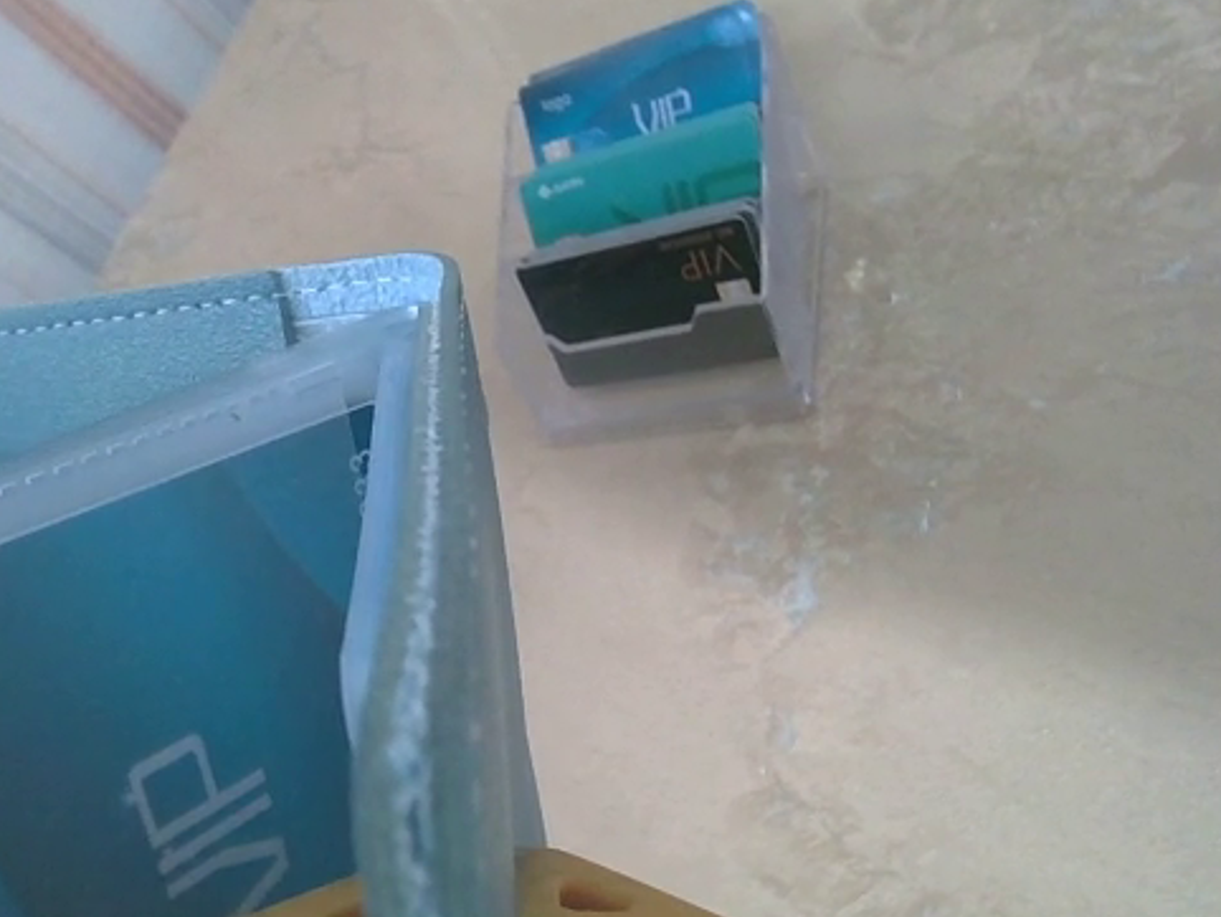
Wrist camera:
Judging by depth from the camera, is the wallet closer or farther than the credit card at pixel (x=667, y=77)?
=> Closer
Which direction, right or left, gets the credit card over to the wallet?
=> Left
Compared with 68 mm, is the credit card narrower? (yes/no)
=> Yes
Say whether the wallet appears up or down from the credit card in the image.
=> Down
